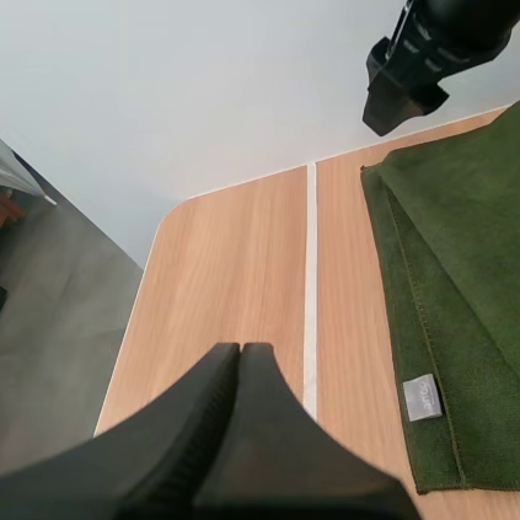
the small tag at x=422, y=395 distance to camera	0.35 m
